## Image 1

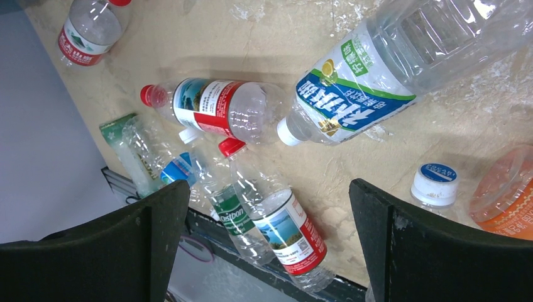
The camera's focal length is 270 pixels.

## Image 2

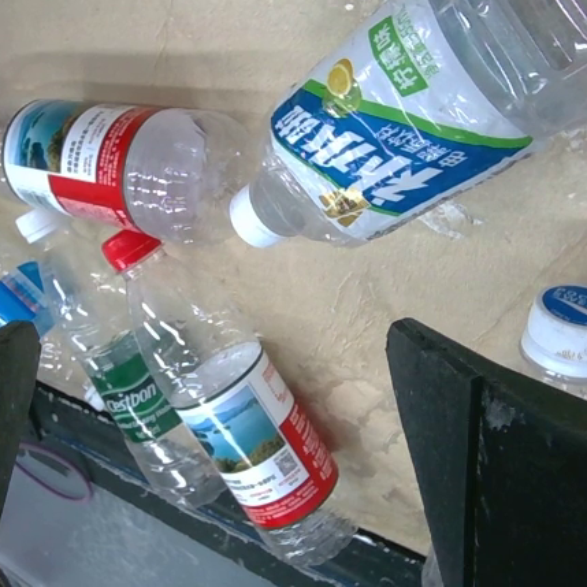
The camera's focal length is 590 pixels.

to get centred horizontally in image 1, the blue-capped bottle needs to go left.
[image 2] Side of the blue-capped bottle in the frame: right.
